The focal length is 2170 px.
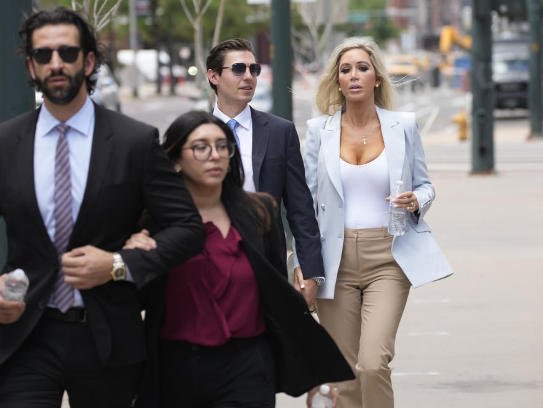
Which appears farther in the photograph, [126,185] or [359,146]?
[359,146]

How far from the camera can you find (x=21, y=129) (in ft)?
21.3

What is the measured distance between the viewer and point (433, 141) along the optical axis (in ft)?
185

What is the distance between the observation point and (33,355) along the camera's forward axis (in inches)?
251

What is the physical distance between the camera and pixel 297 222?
9.14 metres

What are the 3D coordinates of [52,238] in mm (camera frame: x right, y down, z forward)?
(-634, 99, 6298)

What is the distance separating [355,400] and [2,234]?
8.39 feet

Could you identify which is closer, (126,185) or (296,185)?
(126,185)

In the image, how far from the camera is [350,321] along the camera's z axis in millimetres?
9658

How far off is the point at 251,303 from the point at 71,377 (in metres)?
0.71

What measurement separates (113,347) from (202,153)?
2.49 ft

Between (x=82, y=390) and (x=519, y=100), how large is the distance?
69026mm

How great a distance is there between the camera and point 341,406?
32.0 ft

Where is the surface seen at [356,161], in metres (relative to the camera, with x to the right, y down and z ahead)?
(0.38, -0.19, 9.78)

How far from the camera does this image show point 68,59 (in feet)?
20.6

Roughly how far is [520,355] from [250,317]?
272 inches

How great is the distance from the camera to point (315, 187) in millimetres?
10016

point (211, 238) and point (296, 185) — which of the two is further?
point (296, 185)

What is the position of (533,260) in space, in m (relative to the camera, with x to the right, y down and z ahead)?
(2.46, 0.53, 20.43)

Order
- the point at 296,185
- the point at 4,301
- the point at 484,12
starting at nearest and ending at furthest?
the point at 4,301 < the point at 296,185 < the point at 484,12

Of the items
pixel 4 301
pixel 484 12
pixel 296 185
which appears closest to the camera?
pixel 4 301

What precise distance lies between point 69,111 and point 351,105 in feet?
12.2

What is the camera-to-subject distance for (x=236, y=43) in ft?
31.2
